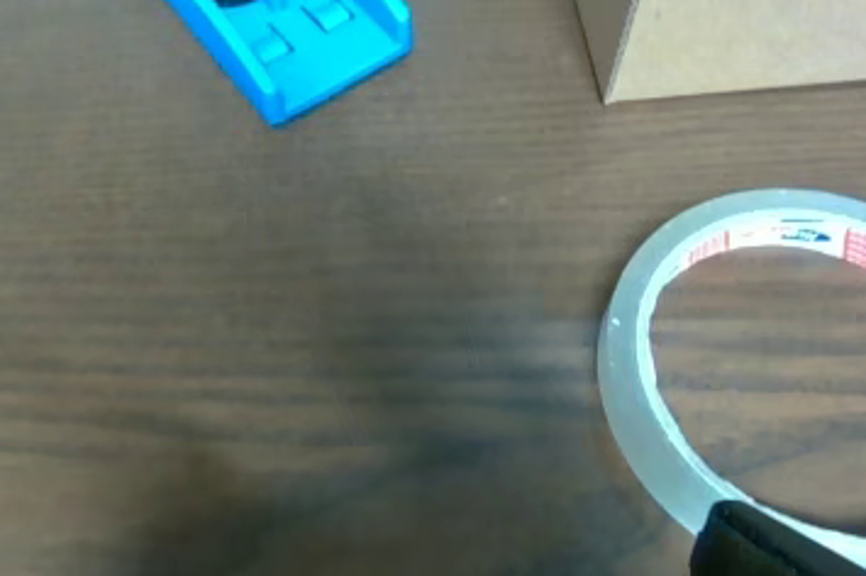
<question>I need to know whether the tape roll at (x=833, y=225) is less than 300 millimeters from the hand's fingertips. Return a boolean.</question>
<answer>true</answer>
